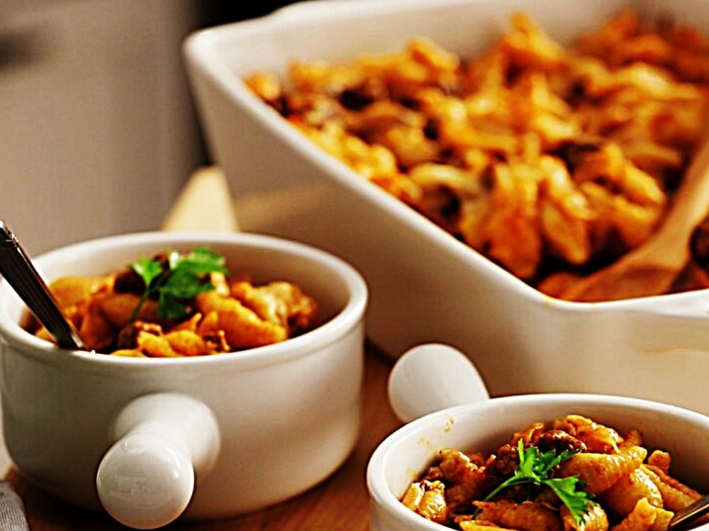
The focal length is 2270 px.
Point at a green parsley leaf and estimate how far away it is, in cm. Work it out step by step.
Position in the image: (542, 476)
Opposite edges: (519, 465), (594, 502)
Size in pixels = √((594 − 519)² + (502 − 465)²) = 84 px
True size ≈ 2.6 cm
Depth = focal length × true size ÷ size in pixels = 2270 × 2.6 ÷ 84 = 70.3 cm
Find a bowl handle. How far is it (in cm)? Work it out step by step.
Position in the image: (156, 459)
Opposite edges: (120, 521), (192, 398)
Size in pixels = √((192 − 120)² + (521 − 398)²) = 143 px
True size ≈ 4.7 cm
Depth = focal length × true size ÷ size in pixels = 2270 × 4.7 ÷ 143 = 74.6 cm
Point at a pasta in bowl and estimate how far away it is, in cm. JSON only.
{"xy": [557, 487], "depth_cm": 70.0}
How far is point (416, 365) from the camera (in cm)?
80.1
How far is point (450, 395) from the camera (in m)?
0.790
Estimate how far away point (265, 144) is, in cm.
98.0
